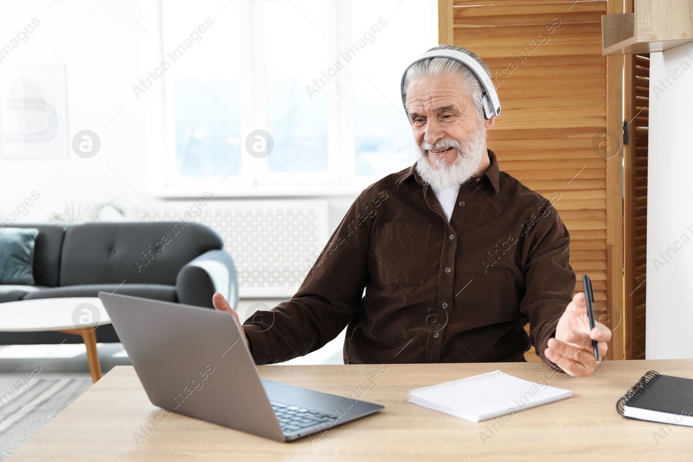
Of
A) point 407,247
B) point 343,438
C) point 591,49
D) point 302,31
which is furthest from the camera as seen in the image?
point 302,31

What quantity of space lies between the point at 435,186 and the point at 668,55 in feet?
2.43

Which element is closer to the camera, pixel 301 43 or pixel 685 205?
pixel 685 205

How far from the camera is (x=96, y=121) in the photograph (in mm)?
4922

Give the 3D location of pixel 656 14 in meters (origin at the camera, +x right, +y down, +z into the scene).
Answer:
(0.77, -0.54, 1.54)

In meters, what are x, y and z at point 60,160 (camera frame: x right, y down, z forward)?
(-2.30, -0.56, 4.95)

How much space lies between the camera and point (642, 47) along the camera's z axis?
1.70 metres

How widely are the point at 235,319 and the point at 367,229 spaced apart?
807mm

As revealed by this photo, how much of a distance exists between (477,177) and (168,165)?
397cm

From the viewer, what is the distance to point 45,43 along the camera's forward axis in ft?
16.0

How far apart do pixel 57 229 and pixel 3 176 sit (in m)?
1.48

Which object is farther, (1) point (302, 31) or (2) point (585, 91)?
(1) point (302, 31)

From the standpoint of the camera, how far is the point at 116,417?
36.8 inches

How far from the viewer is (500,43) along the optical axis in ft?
7.06

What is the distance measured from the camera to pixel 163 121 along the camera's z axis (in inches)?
199

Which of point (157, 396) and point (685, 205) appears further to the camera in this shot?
point (685, 205)

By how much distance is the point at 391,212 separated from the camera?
1583mm

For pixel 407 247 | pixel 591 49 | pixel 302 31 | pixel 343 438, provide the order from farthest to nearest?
pixel 302 31
pixel 591 49
pixel 407 247
pixel 343 438

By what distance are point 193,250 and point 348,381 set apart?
2827 mm

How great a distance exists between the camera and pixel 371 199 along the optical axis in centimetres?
161

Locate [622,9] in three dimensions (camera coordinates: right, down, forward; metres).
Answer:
(0.93, -0.75, 2.07)

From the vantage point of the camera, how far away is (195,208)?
4816 millimetres

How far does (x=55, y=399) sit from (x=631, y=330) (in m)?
2.43
